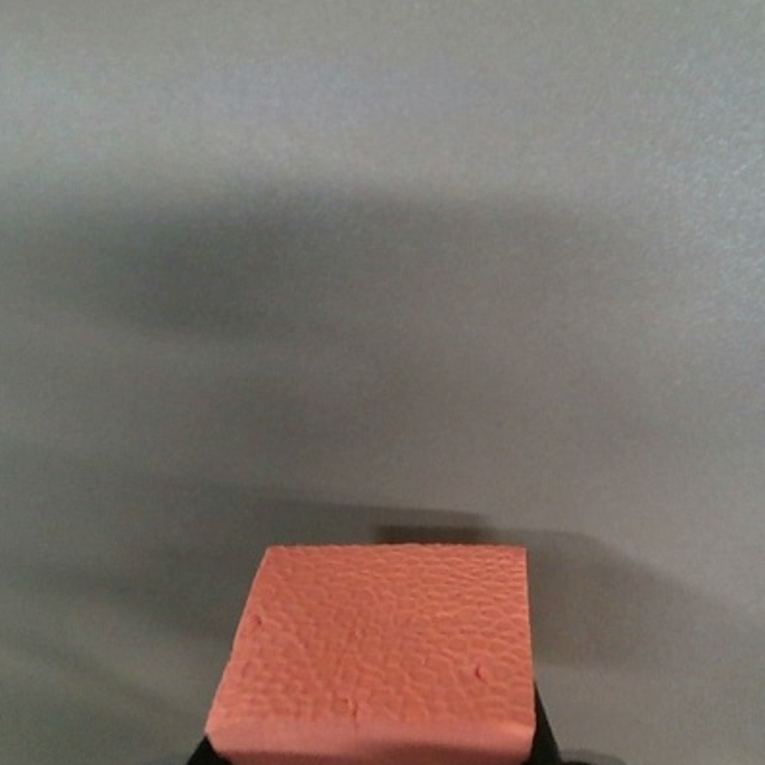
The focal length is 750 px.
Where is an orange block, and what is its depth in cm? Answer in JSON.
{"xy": [370, 719], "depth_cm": 12.1}
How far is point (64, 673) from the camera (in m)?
0.238
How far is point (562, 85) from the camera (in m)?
0.166
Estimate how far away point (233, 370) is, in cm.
19.9
